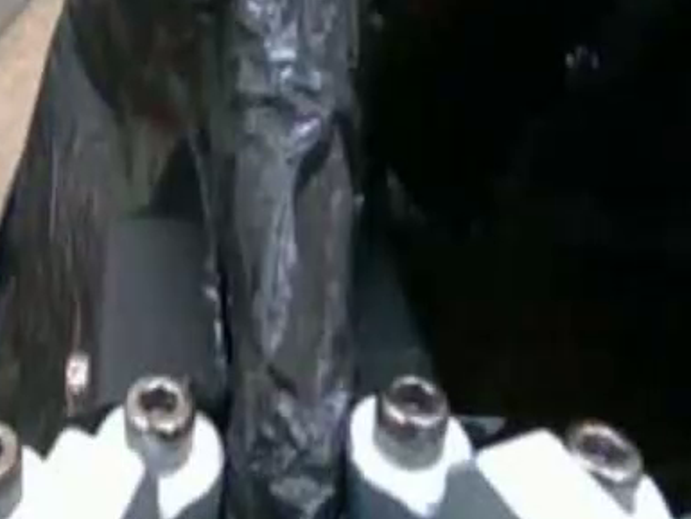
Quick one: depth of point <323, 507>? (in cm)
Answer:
Looks like 8.9 cm.
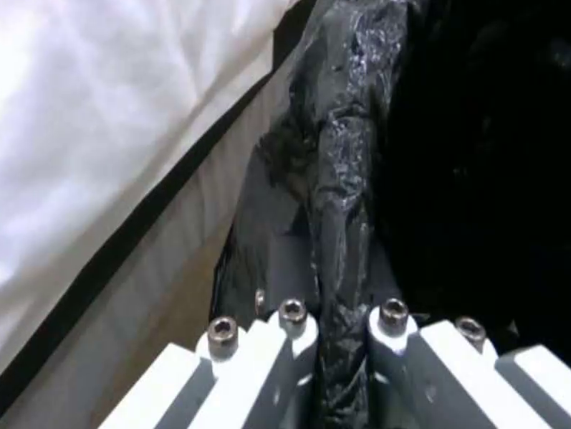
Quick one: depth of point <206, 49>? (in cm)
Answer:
Looks like 31.1 cm.
